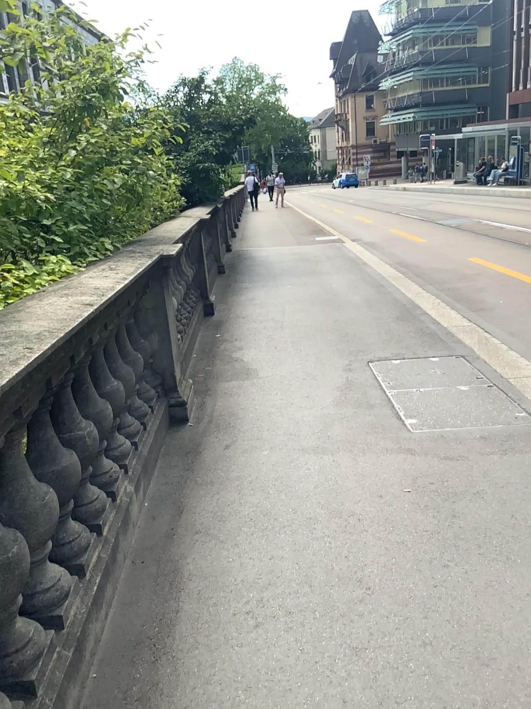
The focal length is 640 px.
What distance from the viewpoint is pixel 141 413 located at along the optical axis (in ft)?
11.2

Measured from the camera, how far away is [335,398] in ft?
13.2

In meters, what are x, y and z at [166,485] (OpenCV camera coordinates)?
(-0.48, 0.63, 3.11)

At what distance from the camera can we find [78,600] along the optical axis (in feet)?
6.42

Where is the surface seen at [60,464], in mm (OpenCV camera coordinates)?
(-637, 342, 2009)

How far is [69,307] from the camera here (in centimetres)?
196

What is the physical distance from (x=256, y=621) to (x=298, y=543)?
0.48m

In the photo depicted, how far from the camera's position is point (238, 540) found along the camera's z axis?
2611 millimetres

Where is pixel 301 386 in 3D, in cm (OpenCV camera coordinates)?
(24, 21, 425)

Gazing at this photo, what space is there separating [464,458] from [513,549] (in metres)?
0.73

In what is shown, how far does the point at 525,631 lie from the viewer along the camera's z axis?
2013 mm

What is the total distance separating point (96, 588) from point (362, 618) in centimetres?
87

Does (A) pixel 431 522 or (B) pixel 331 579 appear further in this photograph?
(A) pixel 431 522

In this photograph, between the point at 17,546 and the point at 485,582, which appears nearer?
the point at 17,546

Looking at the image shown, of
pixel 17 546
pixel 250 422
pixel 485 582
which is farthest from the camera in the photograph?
pixel 250 422

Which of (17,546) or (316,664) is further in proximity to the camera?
(316,664)

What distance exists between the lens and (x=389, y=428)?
11.7 feet

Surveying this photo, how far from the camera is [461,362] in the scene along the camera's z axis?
4.62 meters

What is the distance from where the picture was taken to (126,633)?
2113 millimetres

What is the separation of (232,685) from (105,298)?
4.04 ft

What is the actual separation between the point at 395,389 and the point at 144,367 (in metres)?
1.57

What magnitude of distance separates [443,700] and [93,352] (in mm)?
1640

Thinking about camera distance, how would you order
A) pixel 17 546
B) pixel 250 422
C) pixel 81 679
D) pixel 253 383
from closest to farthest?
pixel 17 546 < pixel 81 679 < pixel 250 422 < pixel 253 383
